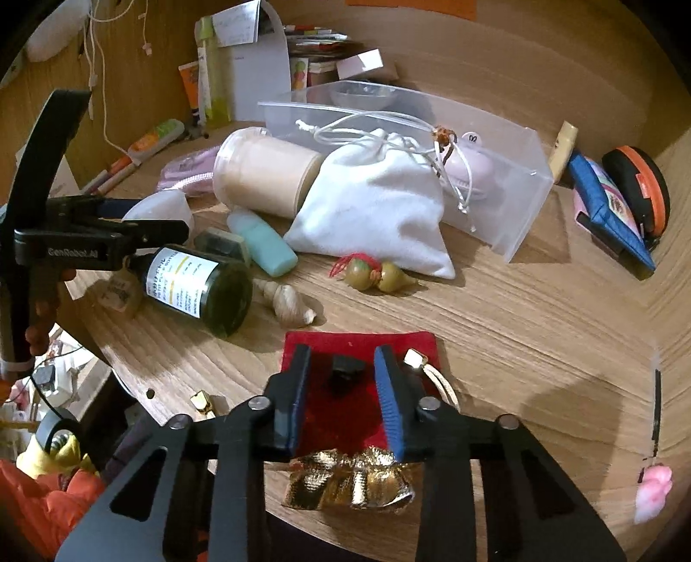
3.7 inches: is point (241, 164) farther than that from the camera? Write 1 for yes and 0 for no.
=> 1
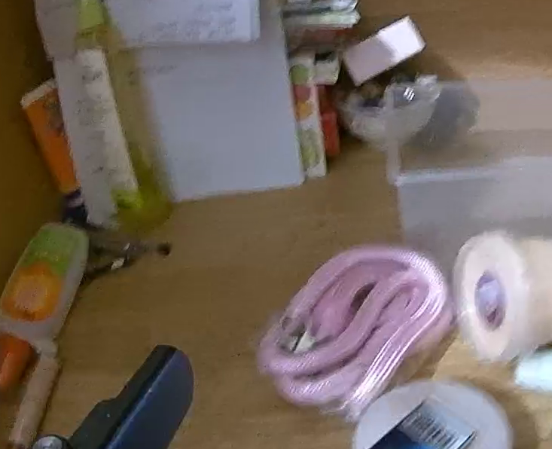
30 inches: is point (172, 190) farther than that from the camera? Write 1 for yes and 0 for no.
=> 0
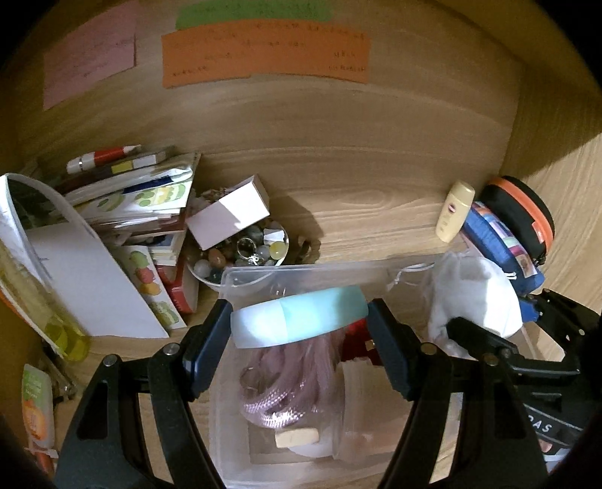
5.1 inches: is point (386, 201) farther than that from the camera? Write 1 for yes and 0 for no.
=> 1
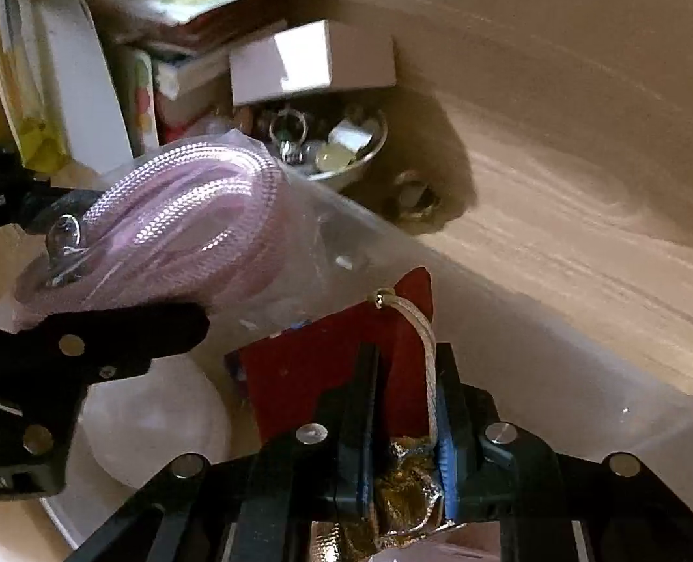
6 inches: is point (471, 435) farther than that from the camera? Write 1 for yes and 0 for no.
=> 0
